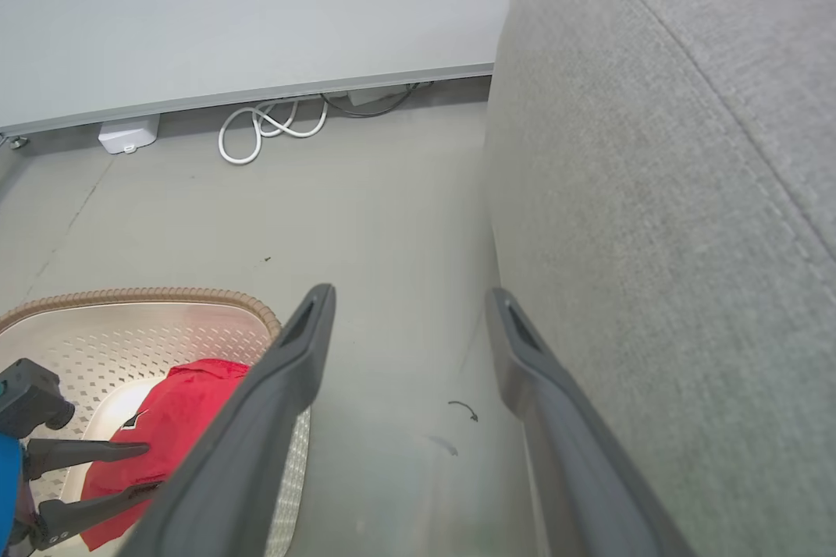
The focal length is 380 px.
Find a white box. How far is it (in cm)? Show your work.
Pixel: (129, 133)
Edges: (99, 140), (157, 131)
Size in pixels = sqrt((157 - 99)**2 + (140 - 131)**2) = 59 px
Actual size ~ 9.9 cm
Depth = focal length * actual size / size in pixels = 380 * 9.9 / 59 = 63.8 cm
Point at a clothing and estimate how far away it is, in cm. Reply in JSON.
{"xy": [175, 406], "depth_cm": 30.5}
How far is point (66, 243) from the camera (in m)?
0.57
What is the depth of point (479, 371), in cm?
41.3
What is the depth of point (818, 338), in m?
0.08
